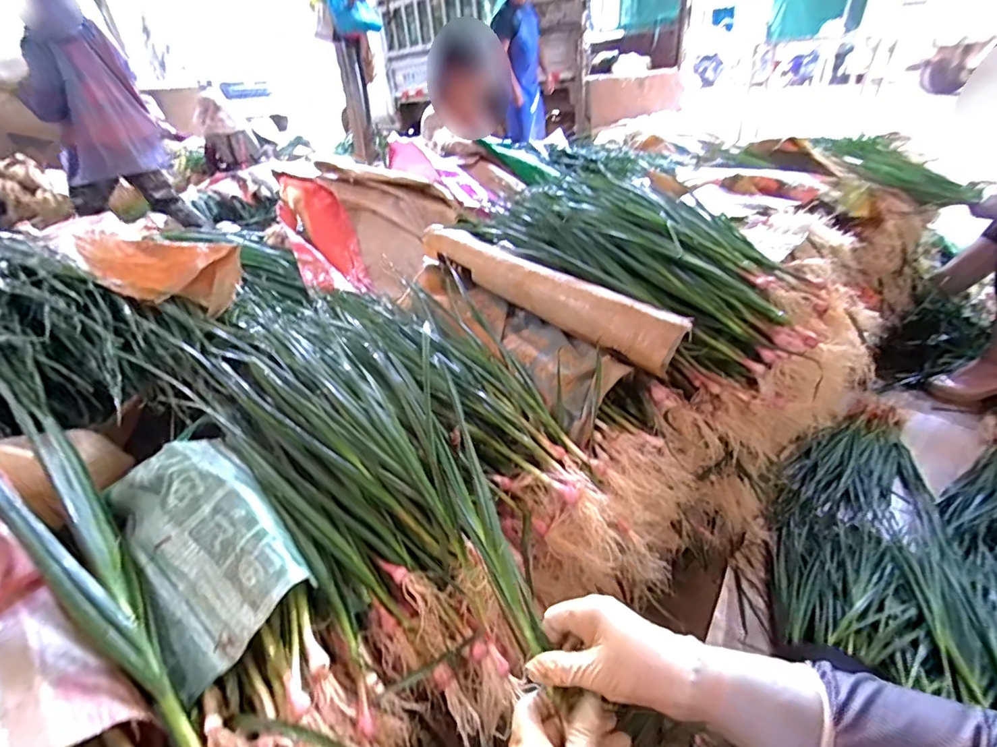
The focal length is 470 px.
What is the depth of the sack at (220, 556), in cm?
44.6
